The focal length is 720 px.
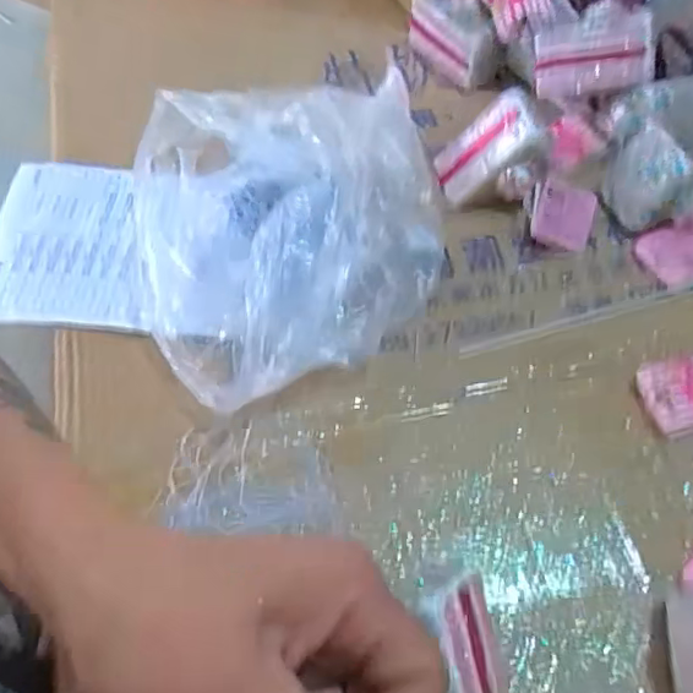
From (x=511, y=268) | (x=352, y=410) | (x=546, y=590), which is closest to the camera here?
(x=546, y=590)

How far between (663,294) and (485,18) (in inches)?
10.91

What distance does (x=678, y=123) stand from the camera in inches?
22.17

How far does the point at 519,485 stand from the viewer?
450 mm

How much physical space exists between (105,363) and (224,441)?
0.106m

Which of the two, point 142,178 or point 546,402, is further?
point 142,178

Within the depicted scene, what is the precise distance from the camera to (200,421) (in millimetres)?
463

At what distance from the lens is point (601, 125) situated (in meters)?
0.587

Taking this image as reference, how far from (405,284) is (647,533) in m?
0.221

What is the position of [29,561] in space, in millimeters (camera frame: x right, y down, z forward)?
(-102, 69, 231)

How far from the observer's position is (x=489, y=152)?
55.0 centimetres

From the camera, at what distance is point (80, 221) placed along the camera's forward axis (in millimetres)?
560

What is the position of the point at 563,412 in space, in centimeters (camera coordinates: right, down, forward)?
(14.3, 4.3, 47.3)

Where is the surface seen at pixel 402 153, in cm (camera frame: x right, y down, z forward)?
(4.2, -14.6, 54.3)

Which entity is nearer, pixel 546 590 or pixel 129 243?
pixel 546 590

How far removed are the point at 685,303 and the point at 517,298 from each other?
119 millimetres

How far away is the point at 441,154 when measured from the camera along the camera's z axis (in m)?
0.602

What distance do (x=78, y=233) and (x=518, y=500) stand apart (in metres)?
0.377

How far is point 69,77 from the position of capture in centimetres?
81.0

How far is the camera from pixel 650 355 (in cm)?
48.9

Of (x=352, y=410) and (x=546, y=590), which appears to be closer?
(x=546, y=590)

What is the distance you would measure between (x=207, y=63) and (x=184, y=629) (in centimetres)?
71.0

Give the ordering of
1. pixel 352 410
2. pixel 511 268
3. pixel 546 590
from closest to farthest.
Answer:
pixel 546 590
pixel 352 410
pixel 511 268
